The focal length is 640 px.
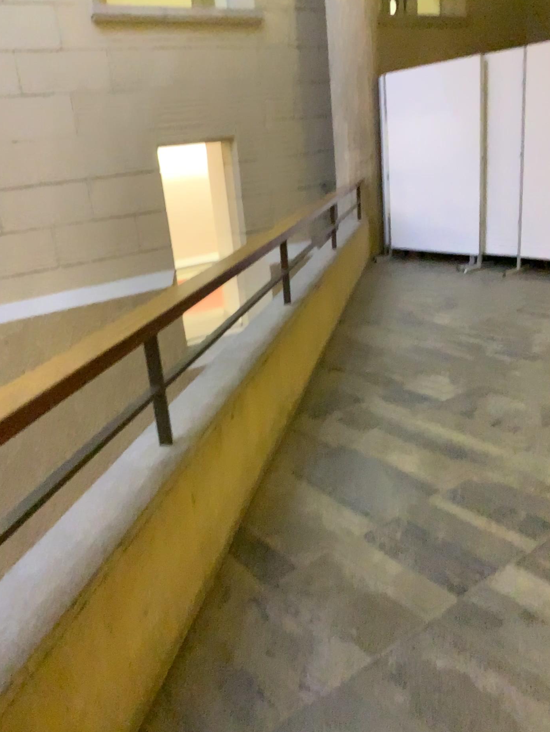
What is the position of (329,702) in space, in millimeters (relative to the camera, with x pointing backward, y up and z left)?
(-1637, -865, -139)

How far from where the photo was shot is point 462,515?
2362 mm

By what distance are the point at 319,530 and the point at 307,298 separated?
189cm

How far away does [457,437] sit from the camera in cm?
297

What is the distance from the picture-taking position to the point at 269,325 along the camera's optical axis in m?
3.32

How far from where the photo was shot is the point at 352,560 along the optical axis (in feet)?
7.16

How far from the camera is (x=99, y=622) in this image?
1.44 meters

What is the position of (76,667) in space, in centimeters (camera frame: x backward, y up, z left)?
(-135, -64, 42)

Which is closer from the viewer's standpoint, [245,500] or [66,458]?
[66,458]

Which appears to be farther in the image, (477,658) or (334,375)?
(334,375)

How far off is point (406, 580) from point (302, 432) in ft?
4.03

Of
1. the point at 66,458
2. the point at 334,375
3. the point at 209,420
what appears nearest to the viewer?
the point at 66,458

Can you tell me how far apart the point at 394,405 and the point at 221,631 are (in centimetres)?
178

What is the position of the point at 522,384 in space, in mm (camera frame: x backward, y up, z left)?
(-3517, -103, -1370)

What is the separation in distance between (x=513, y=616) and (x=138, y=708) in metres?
1.08

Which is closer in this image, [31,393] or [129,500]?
[31,393]

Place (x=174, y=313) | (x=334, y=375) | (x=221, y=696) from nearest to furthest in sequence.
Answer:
(x=221, y=696) < (x=174, y=313) < (x=334, y=375)

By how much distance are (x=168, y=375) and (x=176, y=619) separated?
0.81 m

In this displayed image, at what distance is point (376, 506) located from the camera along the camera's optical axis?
97.8 inches

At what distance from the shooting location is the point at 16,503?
4.29 feet

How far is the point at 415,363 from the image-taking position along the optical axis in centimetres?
399

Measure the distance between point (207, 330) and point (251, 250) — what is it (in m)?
0.43

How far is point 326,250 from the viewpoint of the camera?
469 cm
